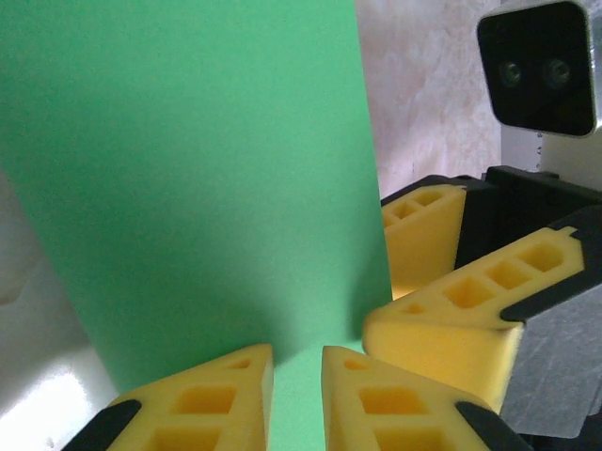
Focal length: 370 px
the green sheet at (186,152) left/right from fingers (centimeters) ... left: 2
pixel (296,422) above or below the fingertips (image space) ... below
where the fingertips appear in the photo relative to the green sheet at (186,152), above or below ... below
